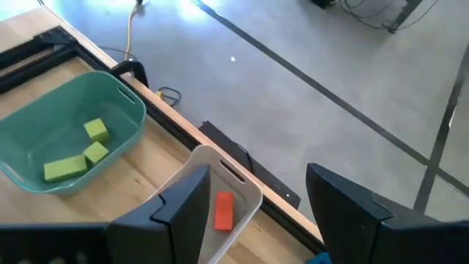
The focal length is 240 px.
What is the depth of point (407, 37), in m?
2.525
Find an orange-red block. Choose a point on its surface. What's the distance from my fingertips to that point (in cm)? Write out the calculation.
Where the fingertips would meet: at (262, 173), depth ~ 10.9 cm
Orange-red block: at (225, 197), depth ~ 41.3 cm
Ahead = object depth - fingertip depth = 41.3 - 10.9 = 30.4 cm
Right of the fingertips ~ -3.5 cm
Down from the fingertips ~ 9.4 cm
Distance = sqrt(ahead**2 + right**2 + down**2) = sqrt(30.4**2 + (-3.5)**2 + 9.4**2) = 32.0 cm
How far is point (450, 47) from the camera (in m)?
2.605
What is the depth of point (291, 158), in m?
1.514
